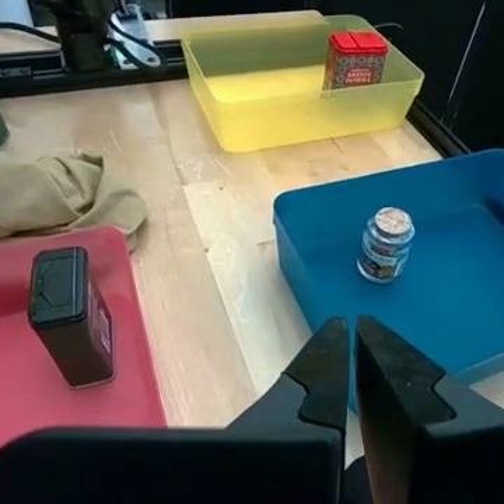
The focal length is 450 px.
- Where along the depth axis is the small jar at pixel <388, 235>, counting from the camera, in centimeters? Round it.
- approx. 36 cm
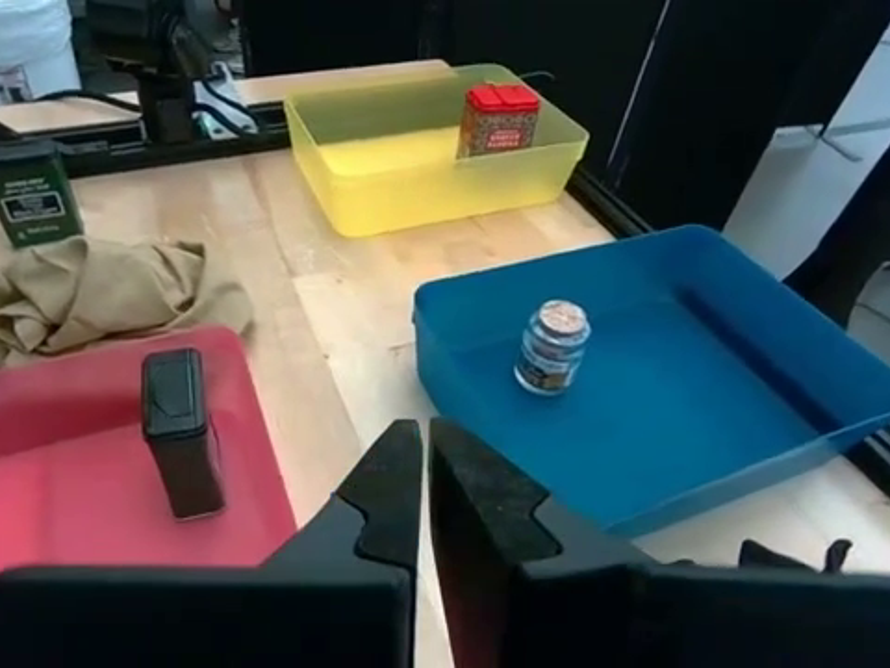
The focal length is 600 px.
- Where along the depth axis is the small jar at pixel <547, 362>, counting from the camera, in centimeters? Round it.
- approx. 39 cm
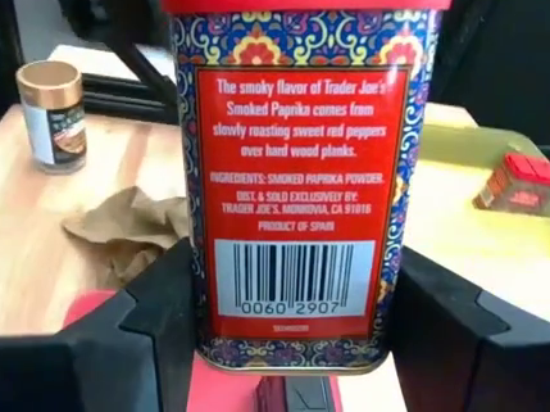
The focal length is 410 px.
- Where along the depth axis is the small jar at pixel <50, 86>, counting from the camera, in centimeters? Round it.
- approx. 40 cm
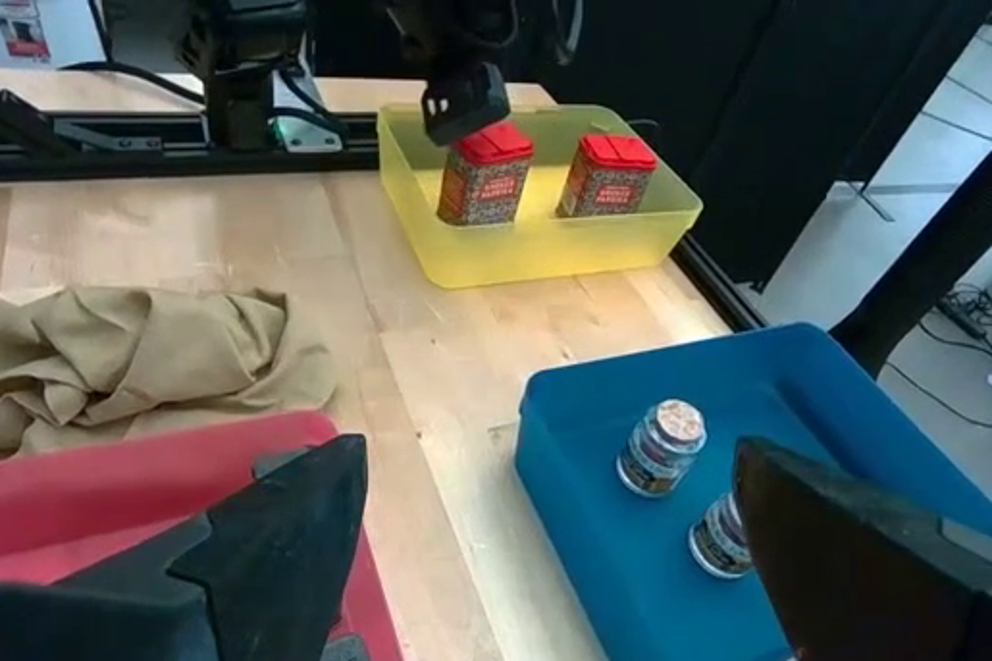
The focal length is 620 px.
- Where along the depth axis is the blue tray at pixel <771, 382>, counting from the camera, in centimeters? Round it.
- approx. 49 cm
